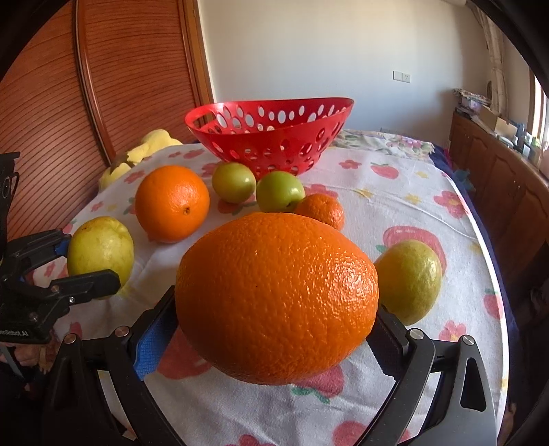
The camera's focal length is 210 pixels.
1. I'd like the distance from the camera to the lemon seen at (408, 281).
98mm
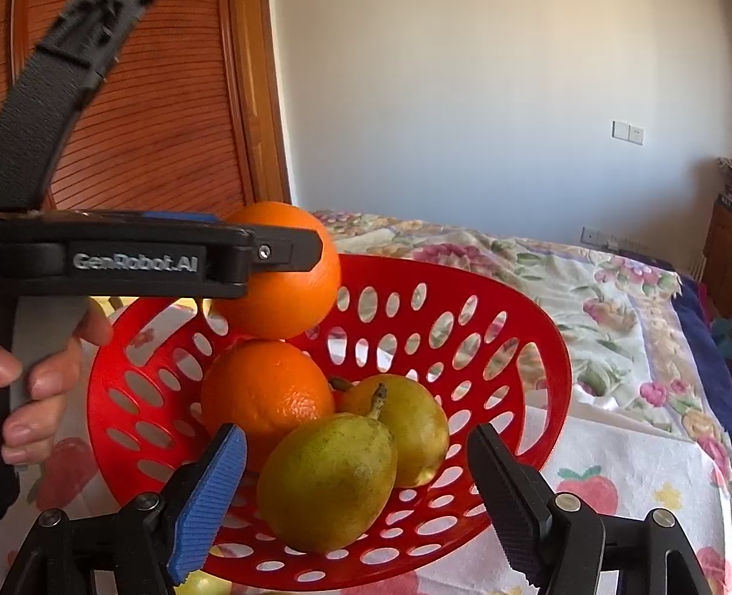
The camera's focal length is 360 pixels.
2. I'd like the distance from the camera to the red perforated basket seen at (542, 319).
170mm
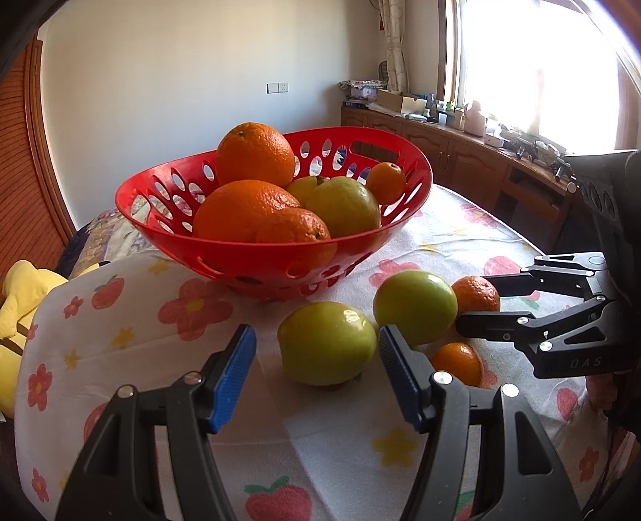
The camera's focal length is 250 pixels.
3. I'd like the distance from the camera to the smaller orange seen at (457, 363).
115mm
